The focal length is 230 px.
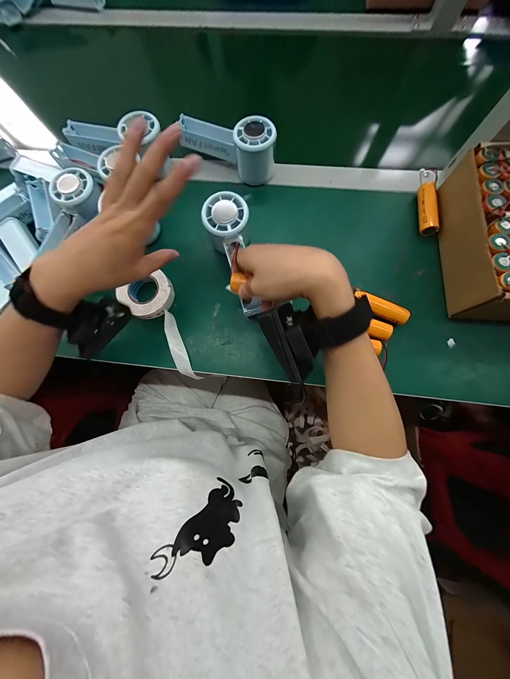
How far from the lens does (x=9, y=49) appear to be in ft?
1.646

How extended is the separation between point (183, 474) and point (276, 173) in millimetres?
422

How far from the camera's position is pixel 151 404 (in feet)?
1.448

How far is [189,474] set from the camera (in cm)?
20.6

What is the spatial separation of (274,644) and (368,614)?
0.050 metres

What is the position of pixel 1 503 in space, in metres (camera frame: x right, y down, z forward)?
(-0.175, 0.113, 0.156)

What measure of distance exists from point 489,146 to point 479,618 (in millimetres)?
1196

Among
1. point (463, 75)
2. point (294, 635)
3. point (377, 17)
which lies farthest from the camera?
point (463, 75)

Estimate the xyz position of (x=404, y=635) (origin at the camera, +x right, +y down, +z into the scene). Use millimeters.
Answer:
(77, 153, 117)

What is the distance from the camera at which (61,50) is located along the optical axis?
1.655 feet

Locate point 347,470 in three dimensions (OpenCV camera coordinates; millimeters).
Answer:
(84, 118, 205)

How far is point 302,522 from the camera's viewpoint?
0.221m

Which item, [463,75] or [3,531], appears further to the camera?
[463,75]

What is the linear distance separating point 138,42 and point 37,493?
844 mm

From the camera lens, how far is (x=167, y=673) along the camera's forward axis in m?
0.106

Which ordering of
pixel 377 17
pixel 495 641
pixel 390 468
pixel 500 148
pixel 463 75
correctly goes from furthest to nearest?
pixel 495 641 → pixel 463 75 → pixel 377 17 → pixel 500 148 → pixel 390 468

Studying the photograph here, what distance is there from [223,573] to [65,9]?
3.063 ft

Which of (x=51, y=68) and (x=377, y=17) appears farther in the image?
(x=51, y=68)

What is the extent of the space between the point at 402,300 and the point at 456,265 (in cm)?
6.9

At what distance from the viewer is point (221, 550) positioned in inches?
5.98

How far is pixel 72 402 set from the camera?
56.2 centimetres

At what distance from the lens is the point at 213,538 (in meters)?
0.157

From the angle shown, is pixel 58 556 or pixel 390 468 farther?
pixel 390 468
